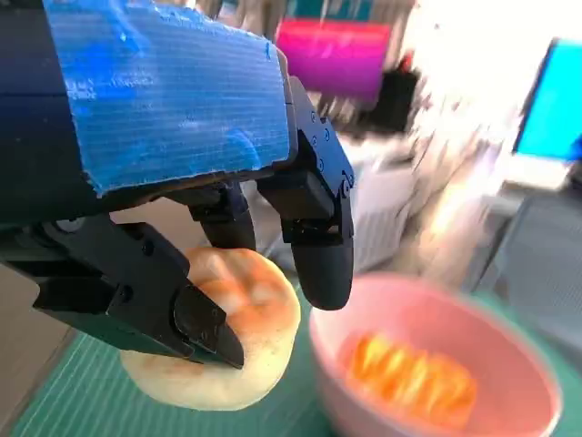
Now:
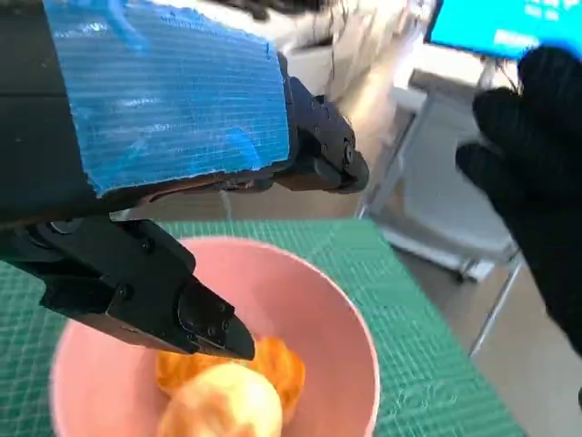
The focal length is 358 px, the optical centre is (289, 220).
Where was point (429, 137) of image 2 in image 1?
[528, 237]
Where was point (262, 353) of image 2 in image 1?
[438, 366]
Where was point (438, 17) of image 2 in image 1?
[522, 136]
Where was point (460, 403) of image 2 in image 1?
out of view
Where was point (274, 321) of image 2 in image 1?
[435, 353]
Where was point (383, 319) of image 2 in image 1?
hidden
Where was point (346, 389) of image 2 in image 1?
[522, 399]
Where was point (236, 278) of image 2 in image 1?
[402, 312]
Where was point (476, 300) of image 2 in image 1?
out of view
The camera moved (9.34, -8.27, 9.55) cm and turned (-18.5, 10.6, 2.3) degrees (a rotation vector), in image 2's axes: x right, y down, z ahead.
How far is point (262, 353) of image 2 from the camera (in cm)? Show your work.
In image 1: (438, 366)
Lens distortion: small
Corrected for the turn = (438, 366) rotated by (18.5, -10.6, -2.3) degrees = (360, 235)
Shift in y = 235 − 353 = -118 px
Pixels from centre = 235 − 220 = 15 px
Depth = (focal length × move down − pixels from centre × move ahead) / shift = (358 × (-8.27) − 15 × 9.55) / (-118) = (-2960.66 − 143.25) / (-118) = -3103.91 / (-118) = 26.3 cm
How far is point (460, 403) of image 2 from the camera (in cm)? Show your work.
In image 1: out of view, so can't triangulate
Depth ≈ 32.8 cm
